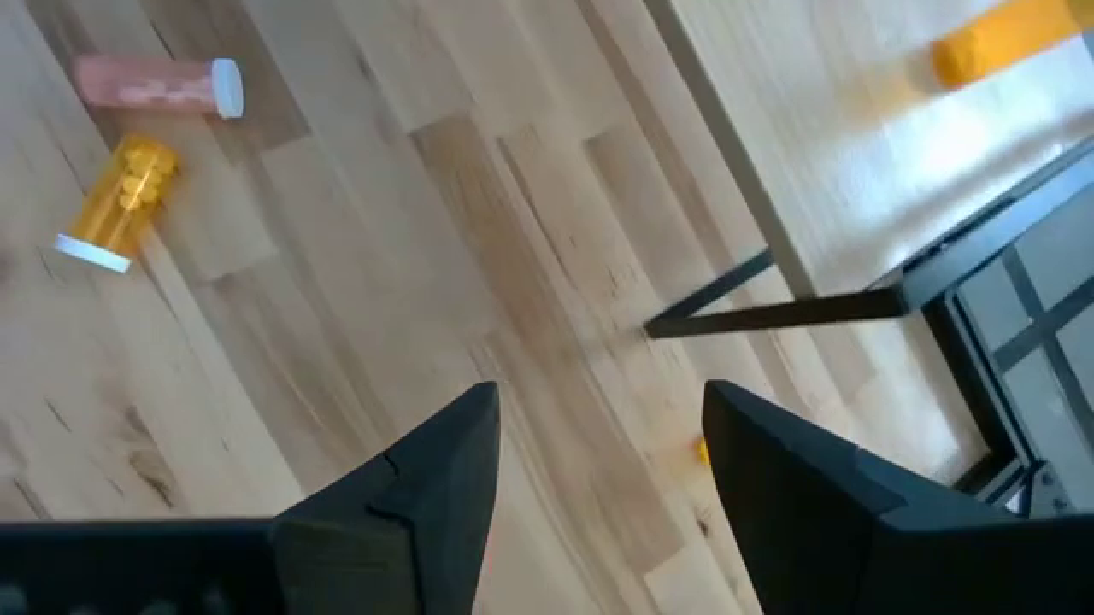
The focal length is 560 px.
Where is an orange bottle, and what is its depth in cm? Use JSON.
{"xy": [1023, 26], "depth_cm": 21.7}
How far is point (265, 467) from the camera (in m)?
0.270
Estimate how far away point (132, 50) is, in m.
0.268
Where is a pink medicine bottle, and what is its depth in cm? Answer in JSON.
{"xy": [149, 84], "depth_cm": 26.6}
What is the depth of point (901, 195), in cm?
21.2
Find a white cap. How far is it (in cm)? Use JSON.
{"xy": [226, 69], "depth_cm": 26.0}
